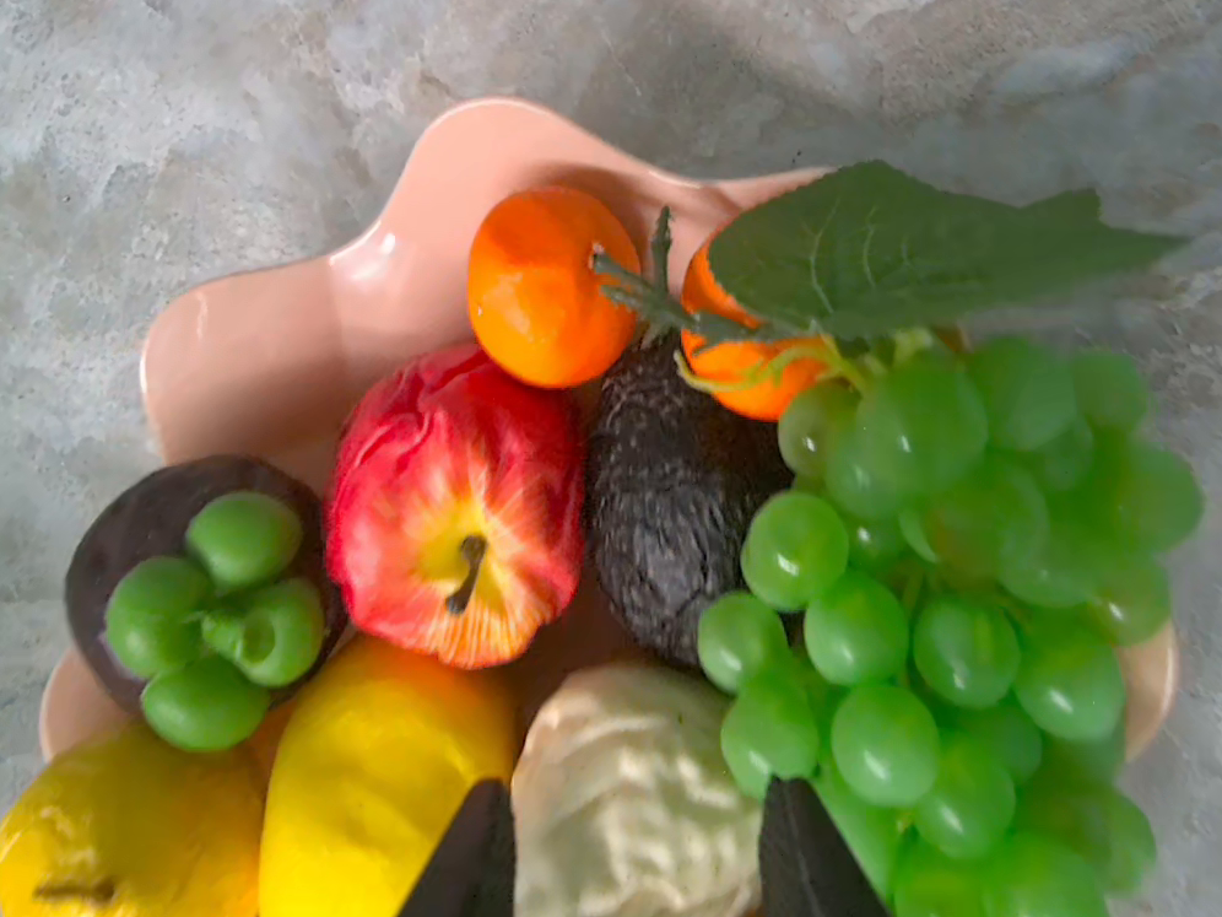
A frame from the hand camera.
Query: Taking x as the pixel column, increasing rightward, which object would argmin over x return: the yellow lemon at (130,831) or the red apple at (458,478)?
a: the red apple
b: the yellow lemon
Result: b
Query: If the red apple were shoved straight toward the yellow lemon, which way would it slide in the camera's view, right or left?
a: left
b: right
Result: a
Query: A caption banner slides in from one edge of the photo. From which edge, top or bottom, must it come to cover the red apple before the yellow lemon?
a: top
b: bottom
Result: a
